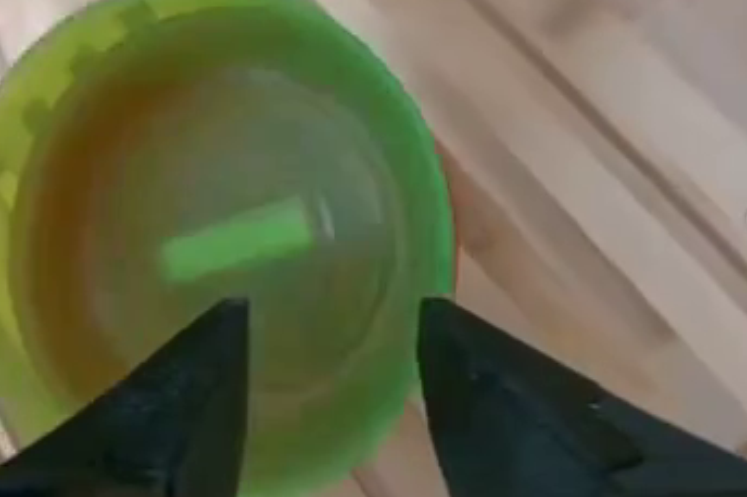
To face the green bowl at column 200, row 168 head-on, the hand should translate 1.0 inches to the left and 0.4 inches up.
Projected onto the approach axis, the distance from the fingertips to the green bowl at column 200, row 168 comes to 2.0 inches.
